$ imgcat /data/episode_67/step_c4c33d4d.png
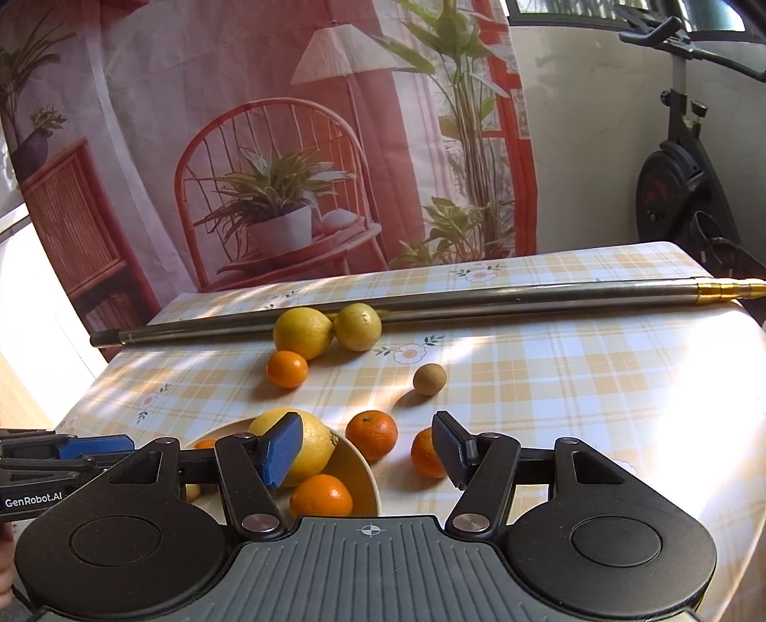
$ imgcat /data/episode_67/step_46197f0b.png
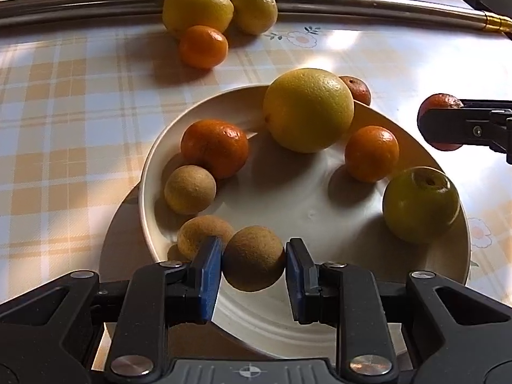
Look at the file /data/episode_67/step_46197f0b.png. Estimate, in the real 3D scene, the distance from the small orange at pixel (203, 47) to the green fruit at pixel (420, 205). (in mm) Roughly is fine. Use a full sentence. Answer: The small orange at pixel (203, 47) and the green fruit at pixel (420, 205) are 200 mm apart.
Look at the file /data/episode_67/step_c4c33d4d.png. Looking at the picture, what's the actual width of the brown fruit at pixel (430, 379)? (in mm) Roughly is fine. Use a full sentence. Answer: From the image, the width of the brown fruit at pixel (430, 379) is estimated at 30 mm.
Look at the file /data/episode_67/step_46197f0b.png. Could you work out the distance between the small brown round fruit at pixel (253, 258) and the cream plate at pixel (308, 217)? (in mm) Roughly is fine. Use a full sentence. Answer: From the small brown round fruit at pixel (253, 258) to the cream plate at pixel (308, 217) it is 109 mm.
